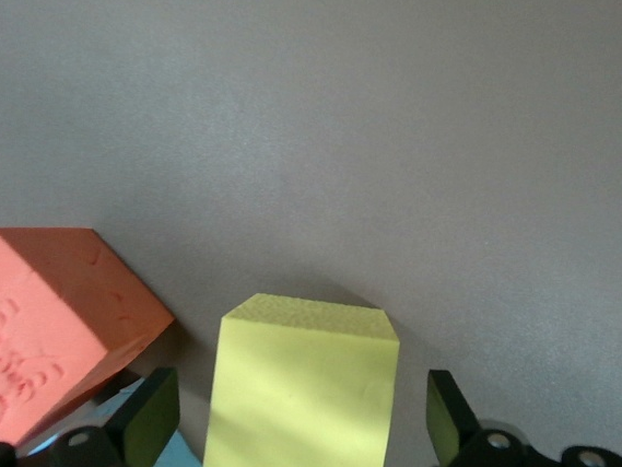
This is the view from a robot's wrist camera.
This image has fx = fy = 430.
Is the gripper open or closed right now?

It's open.

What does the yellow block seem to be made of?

It looks like it's made of soft foam.

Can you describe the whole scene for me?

A yellow block stands between two dark gripper fingers on a plain grey surface. A reddish-orange block with curly markings on one face sits at the left, and part of something light blue peeks out below it. Soft light and shadows fall across the surface.

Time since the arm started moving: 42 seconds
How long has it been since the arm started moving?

42 seconds

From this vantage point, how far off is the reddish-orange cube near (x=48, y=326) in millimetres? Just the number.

151

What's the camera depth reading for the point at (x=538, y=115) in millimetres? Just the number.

194

